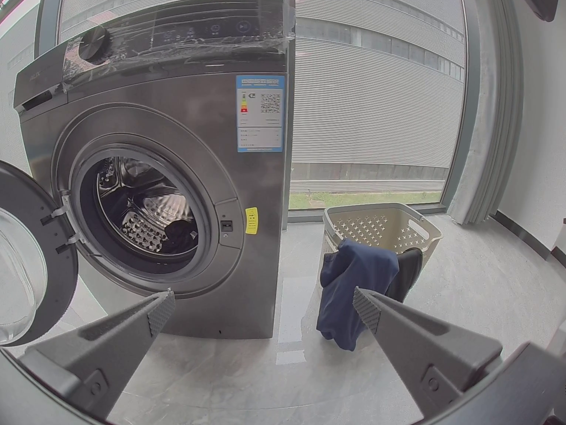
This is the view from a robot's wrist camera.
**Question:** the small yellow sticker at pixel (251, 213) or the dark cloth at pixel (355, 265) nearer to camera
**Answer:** small yellow sticker

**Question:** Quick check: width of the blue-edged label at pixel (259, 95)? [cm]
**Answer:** 6.7

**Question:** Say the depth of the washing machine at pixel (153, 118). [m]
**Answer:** 0.256

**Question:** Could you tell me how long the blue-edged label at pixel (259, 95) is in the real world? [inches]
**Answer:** 4.2

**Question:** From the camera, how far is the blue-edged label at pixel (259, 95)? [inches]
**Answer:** 9.6

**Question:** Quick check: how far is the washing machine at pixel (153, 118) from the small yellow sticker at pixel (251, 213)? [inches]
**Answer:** 8.6

